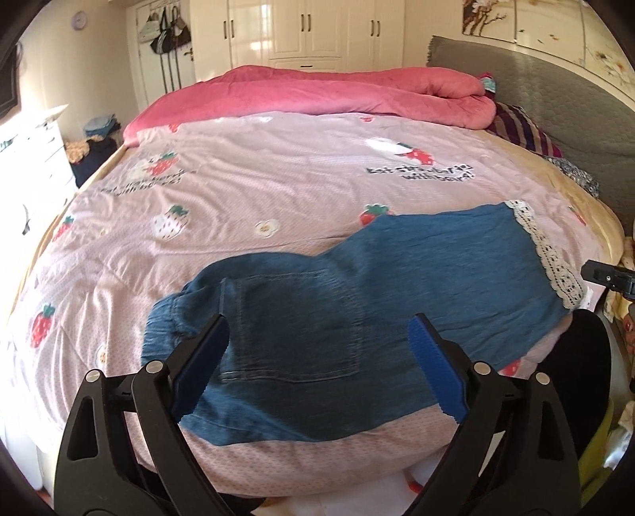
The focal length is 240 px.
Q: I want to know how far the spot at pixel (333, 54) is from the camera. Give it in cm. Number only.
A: 204.2
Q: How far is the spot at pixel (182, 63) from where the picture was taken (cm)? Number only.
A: 203.1
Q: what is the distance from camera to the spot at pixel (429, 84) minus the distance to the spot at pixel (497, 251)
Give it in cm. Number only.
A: 63.8
